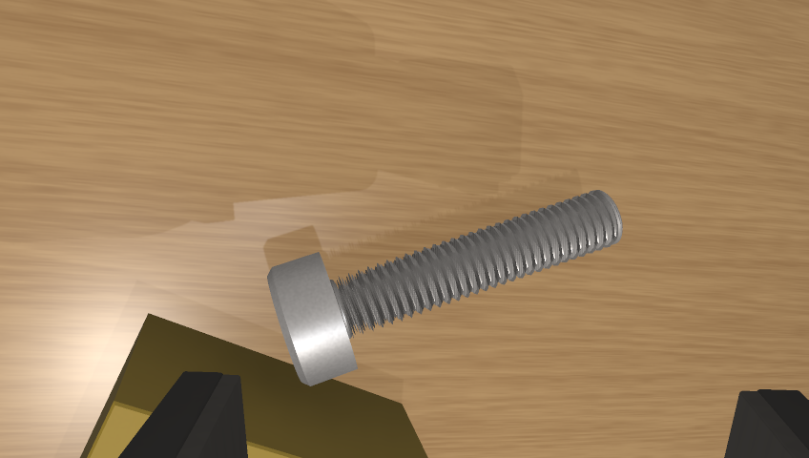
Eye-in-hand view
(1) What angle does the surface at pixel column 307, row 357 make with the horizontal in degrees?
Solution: 8 deg.
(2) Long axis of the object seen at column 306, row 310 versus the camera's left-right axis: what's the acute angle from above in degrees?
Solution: 15 deg.
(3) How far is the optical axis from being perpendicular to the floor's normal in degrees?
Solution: 70 deg.
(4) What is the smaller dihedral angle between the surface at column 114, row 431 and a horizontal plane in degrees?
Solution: 0 deg.
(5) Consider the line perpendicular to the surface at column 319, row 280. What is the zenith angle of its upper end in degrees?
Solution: 54 deg.
